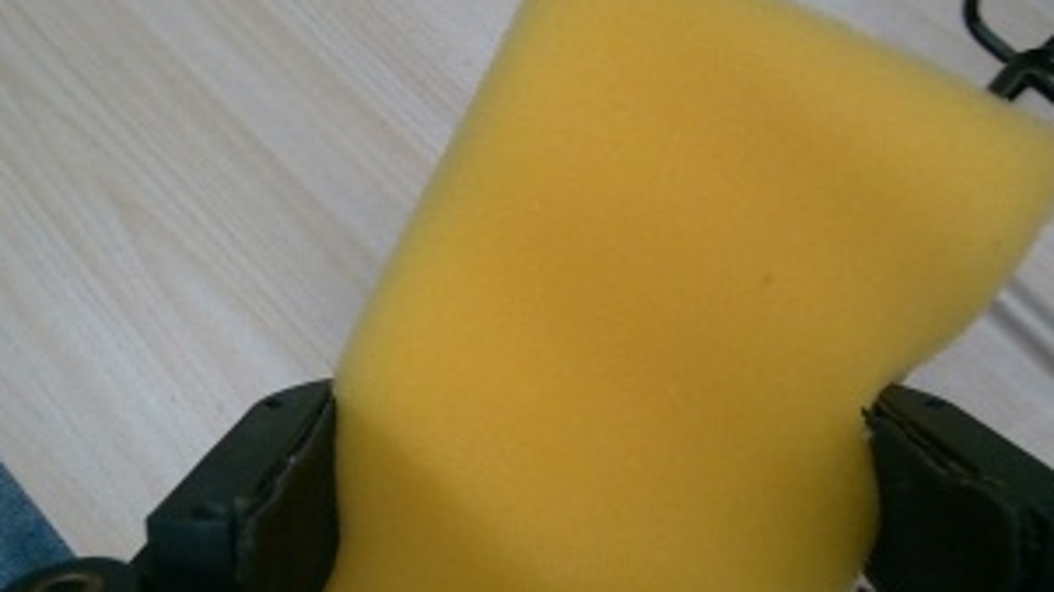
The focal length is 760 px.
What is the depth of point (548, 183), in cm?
9.1
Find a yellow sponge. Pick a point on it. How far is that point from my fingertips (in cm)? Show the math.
Where the fingertips would meet: at (584, 425), depth ≈ 11.2 cm
Yellow sponge: at (733, 208), depth ≈ 8.9 cm
Forward = object depth − fingertip depth = 8.9 − 11.2 = -2.3 cm
Right of the fingertips ≈ 1.6 cm
Down from the fingertips ≈ -2.7 cm
Distance = √(forward² + right² + down²) = √((-2.3)² + 1.6² + (-2.7)²) = 3.9 cm
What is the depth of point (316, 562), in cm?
8.7
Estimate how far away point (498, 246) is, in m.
0.092
